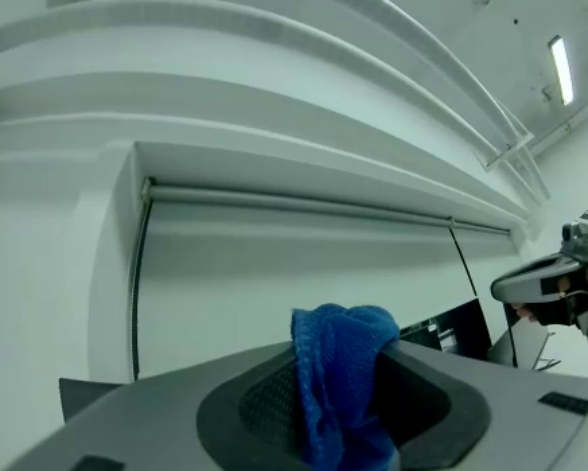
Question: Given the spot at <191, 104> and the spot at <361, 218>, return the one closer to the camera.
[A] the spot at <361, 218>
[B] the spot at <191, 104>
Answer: B

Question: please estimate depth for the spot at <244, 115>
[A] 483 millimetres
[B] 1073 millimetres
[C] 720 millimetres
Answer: C

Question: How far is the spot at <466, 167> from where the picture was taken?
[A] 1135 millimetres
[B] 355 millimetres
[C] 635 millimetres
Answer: A

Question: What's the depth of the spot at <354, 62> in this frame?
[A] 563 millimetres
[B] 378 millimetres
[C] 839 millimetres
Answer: A

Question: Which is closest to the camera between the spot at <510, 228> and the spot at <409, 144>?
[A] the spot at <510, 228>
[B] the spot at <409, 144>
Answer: B

